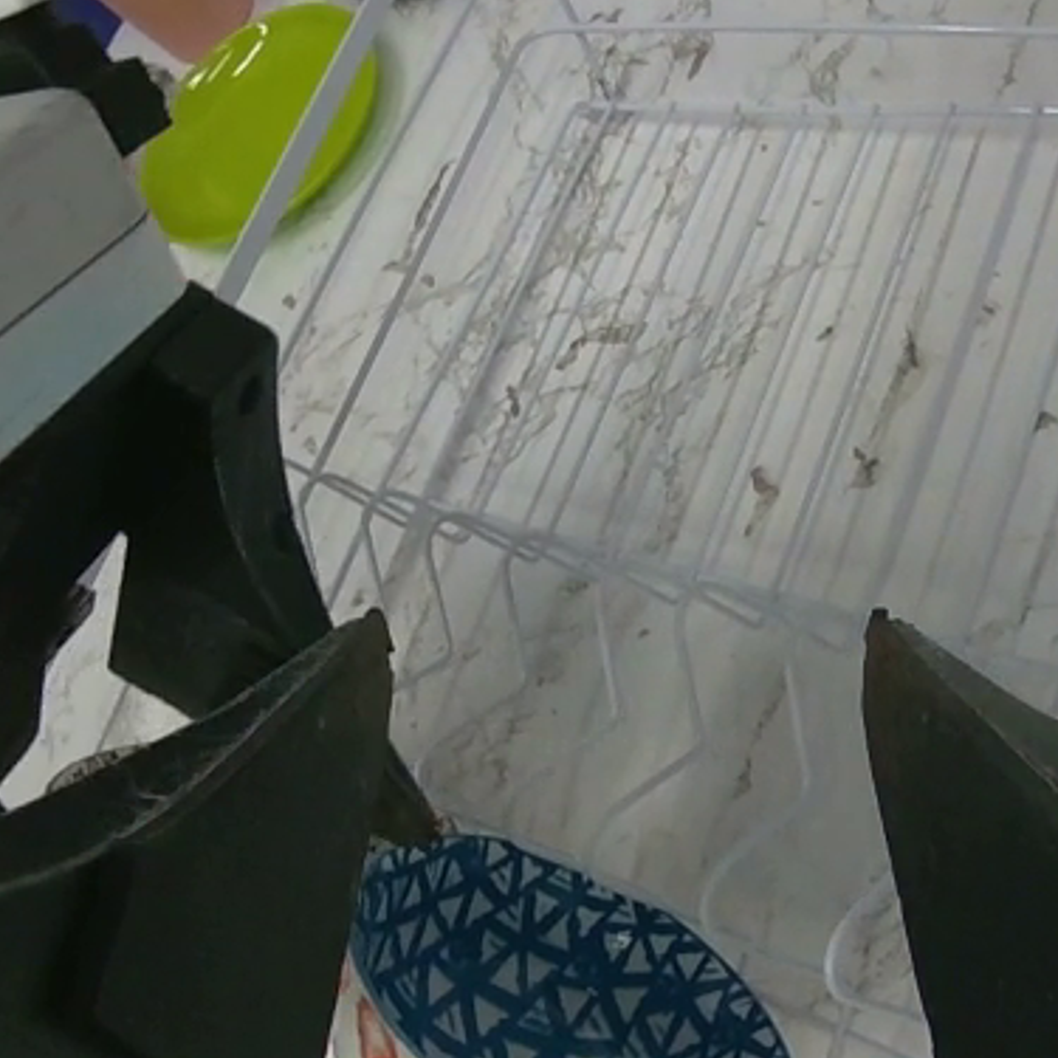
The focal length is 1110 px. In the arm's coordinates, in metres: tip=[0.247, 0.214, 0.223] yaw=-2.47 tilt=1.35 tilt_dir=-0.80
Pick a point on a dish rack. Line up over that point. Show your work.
Dish rack: pixel (797, 277)
Where the gripper would land: (919, 856)
Gap right in the image ≈ -0.018 m
Gap up in the image ≈ 0.210 m
Image right, in the arm's axes = (cos(yaw), sin(yaw)) = (cos(-2.47), sin(-2.47)) = (-0.783, -0.622)
Image up, in the arm's axes = (-sin(yaw), cos(yaw)) = (0.622, -0.783)
Move = gap right × image right + gap up × image up = -0.018 × (-0.783, -0.622) + 0.210 × (0.622, -0.783) = (0.145, -0.153) m
Target = tip + move = (0.247, 0.214) + (0.145, -0.153) = (0.392, 0.061) m
Length of the move = √(0.145² + (-0.153)²) = 0.211 m
Lined up already (within 0.02 m)? 0.211 ≥ 0.02, so no
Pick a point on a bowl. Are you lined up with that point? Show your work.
Bowl: pixel (534, 1019)
Where the gripper would land: (919, 856)
Gap right in the image ≈ -0.103 m
Gap up in the image ≈ -0.042 m
Image right, in the arm's axes = (cos(yaw), sin(yaw)) = (cos(-2.47), sin(-2.47)) = (-0.783, -0.622)
Image up, in the arm's axes = (-sin(yaw), cos(yaw)) = (0.622, -0.783)
Move = gap right × image right + gap up × image up = -0.103 × (-0.783, -0.622) + (-0.042) × (0.622, -0.783) = (0.055, 0.097) m
Target = tip + move = (0.247, 0.214) + (0.055, 0.097) = (0.302, 0.311) m
Length of the move = √(0.055² + 0.097²) = 0.112 m
Lined up (within 0.02 m)? 0.112 ≥ 0.02, so no
